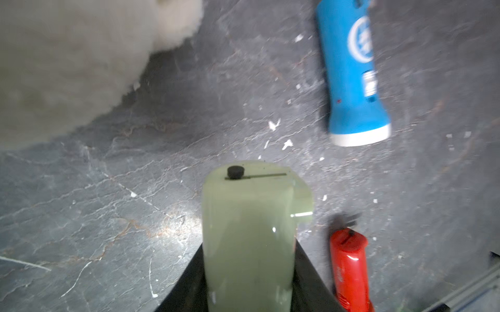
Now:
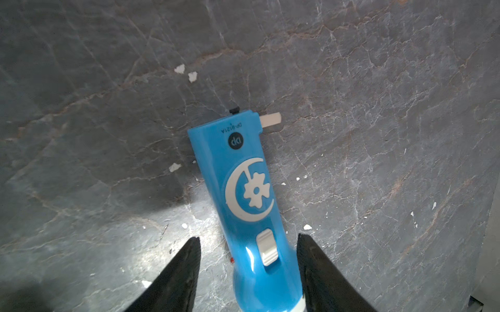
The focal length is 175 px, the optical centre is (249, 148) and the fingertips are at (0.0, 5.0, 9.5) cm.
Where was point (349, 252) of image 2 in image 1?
[398, 153]
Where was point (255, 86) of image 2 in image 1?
out of view
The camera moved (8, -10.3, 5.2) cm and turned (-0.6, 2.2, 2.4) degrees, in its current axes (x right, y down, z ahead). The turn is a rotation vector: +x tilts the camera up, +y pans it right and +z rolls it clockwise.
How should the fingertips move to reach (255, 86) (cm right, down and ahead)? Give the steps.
Same point in image 1: out of view, so can't triangulate
Depth ≈ 11.1 cm
Right of the camera ≈ 0.4 cm
Down from the camera ≈ -3.7 cm
From the fingertips = (right, down, depth) - fingertips = (0.4, -3.7, 11.1) - (0.0, 5.0, 9.5) = (0.4, -8.7, 1.6) cm
Would the fingertips close on that exact spot? no
